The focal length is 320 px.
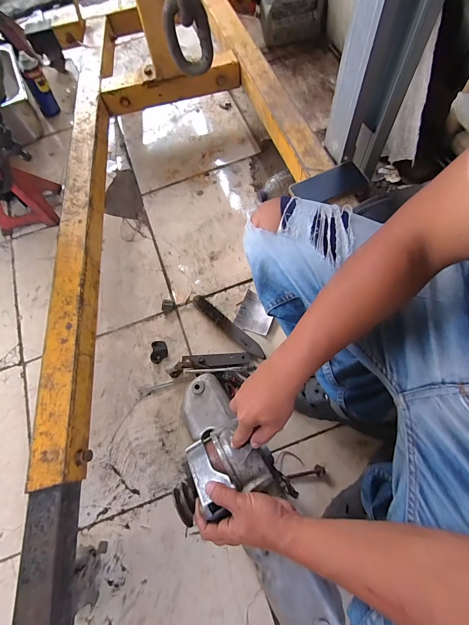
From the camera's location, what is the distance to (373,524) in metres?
0.340

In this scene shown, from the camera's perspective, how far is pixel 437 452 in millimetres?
355

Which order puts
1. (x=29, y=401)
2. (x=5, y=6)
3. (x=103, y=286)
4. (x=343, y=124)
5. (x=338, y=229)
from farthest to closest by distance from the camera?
(x=5, y=6), (x=103, y=286), (x=29, y=401), (x=343, y=124), (x=338, y=229)

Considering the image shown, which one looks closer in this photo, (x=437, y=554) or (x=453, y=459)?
(x=437, y=554)

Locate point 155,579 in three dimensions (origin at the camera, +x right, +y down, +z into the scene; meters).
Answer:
(-0.153, 0.515, 0.614)

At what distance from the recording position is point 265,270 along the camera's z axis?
0.486 m

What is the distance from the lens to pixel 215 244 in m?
0.905

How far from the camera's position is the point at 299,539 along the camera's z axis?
363mm

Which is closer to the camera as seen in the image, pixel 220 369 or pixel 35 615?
pixel 35 615

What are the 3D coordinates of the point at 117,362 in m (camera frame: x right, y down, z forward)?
(-0.290, 0.123, 0.788)

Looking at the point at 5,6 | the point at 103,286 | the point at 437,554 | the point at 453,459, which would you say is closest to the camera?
the point at 437,554

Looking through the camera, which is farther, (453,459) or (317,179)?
(317,179)

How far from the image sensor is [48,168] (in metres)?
1.075

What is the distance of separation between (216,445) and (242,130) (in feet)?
3.224

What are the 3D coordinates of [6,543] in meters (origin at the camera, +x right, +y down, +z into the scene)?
(-0.468, 0.475, 0.653)

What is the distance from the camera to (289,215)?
0.452m

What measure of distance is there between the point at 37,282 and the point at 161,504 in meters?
0.659

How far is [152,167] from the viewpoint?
40.56 inches

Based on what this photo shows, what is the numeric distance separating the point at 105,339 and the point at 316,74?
3.719 feet

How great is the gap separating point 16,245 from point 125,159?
0.436 m

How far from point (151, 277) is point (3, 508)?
23.75 inches

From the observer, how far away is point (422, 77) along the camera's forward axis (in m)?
0.798

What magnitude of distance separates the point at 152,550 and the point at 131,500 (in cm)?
10.3
